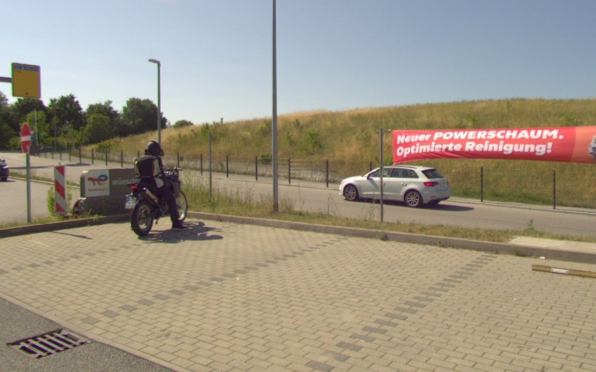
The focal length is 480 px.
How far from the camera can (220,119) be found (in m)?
56.0

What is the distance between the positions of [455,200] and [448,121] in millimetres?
24507

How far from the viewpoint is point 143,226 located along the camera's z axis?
8992 millimetres

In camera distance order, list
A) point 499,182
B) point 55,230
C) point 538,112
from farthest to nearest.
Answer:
point 538,112, point 499,182, point 55,230

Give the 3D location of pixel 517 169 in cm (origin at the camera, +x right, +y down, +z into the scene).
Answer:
(1229, -90, 2690)

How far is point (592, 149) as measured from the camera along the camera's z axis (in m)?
7.62

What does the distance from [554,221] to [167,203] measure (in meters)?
11.1

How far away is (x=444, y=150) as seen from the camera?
29.6 ft

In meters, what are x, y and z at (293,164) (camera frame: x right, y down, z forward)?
(-0.34, -1.59, 36.73)

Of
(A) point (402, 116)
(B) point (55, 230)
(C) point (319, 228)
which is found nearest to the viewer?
(C) point (319, 228)

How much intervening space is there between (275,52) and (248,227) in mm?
3756

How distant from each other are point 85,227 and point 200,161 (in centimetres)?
3442

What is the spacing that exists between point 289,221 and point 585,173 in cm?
2170

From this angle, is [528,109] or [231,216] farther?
[528,109]

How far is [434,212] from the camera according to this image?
15773 mm

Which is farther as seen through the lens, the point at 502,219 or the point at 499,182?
the point at 499,182

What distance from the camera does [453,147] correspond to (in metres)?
8.90

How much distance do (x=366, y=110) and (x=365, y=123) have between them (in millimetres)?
6074

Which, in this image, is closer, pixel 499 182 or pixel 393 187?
pixel 393 187

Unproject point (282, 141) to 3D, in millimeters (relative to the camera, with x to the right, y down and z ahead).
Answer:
(-1281, -3778, 41826)

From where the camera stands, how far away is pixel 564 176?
83.0 ft

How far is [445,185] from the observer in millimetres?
16058

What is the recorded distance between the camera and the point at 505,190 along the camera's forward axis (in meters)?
25.4
